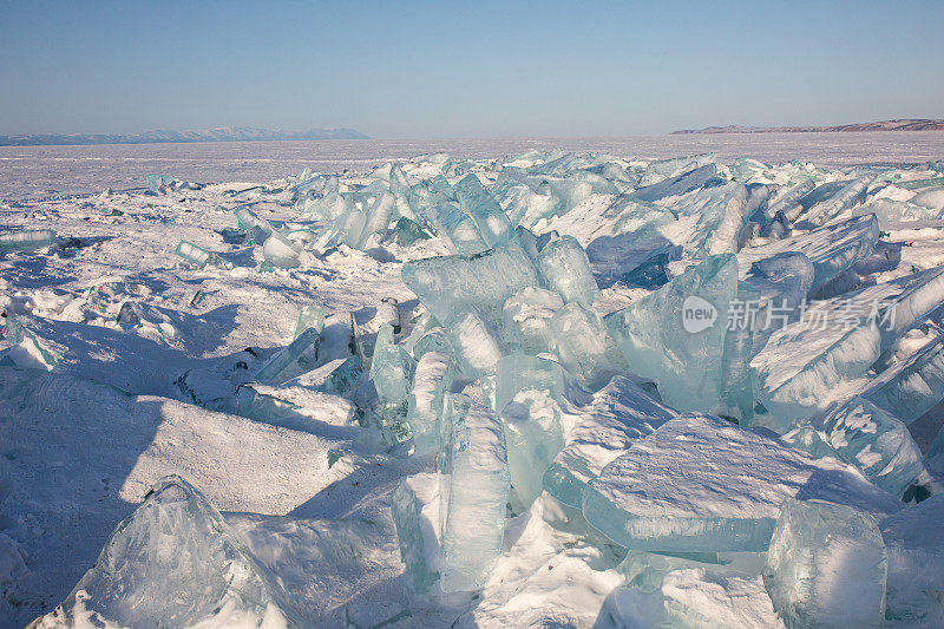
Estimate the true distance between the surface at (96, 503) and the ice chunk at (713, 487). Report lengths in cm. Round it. Best guess: 265 cm.
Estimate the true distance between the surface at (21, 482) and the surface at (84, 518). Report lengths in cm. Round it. Best guess: 40 cm.
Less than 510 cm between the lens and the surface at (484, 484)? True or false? True.
